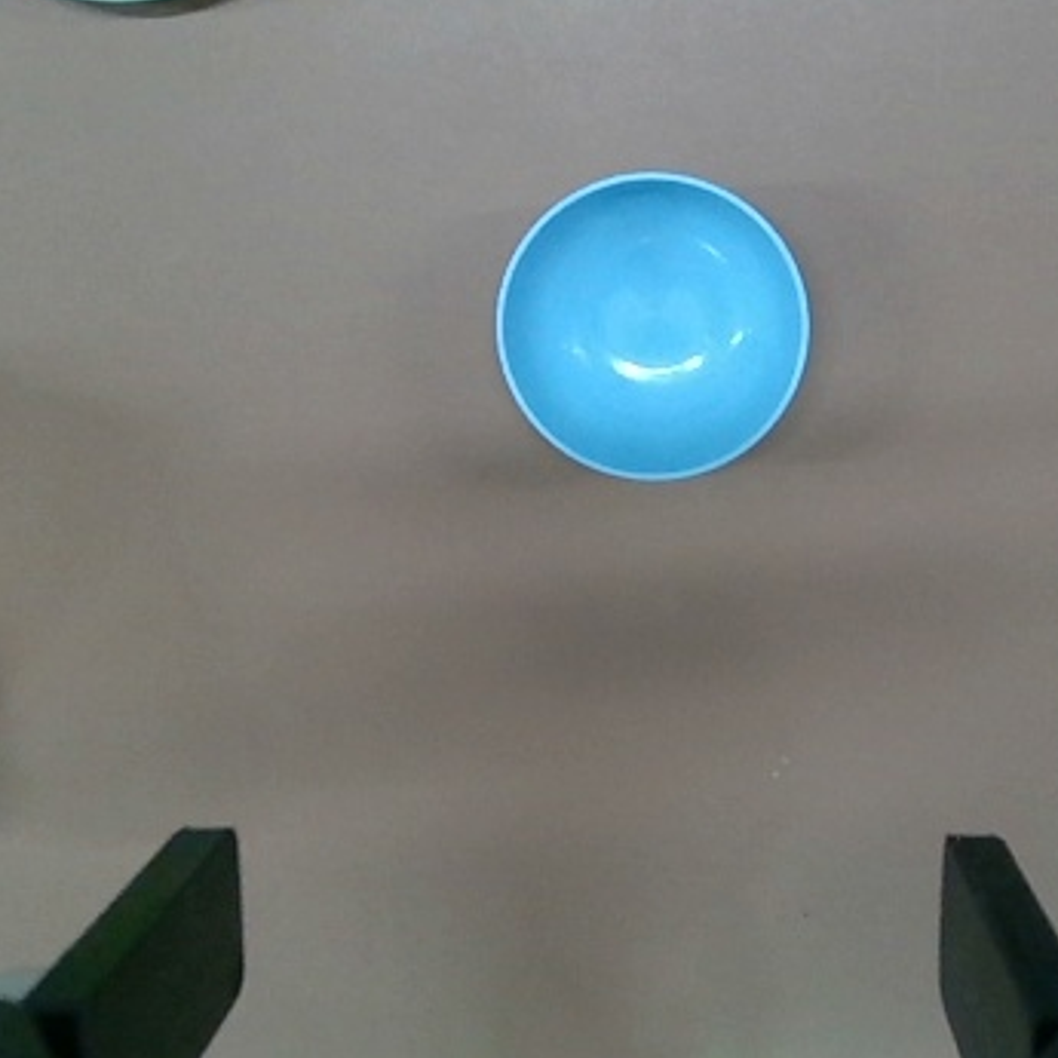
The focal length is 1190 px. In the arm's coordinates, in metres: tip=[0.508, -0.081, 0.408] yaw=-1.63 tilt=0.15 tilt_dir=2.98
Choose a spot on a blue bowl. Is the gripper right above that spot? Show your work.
Blue bowl: at (651, 299)
Where the gripper would land: (661, 344)
Offset right in the image ~ -0.004 m
Offset up in the image ~ 0.021 m
Image right, in the arm's axes = (cos(yaw), sin(yaw)) = (cos(-1.63), sin(-1.63)) = (-0.059, -0.998)
Image up, in the arm's axes = (-sin(yaw), cos(yaw)) = (0.998, -0.059)
Move = offset right * image right + offset up * image up = -0.004 * (-0.059, -0.998) + 0.021 * (0.998, -0.059) = (0.021, 0.003) m
Target = tip + move = (0.508, -0.081) + (0.021, 0.003) = (0.529, -0.078) m
Distance to move = sqrt(0.021**2 + 0.003**2) = 0.021 m
Lined up (within 0.02 m)? 0.021 >= 0.02, so no
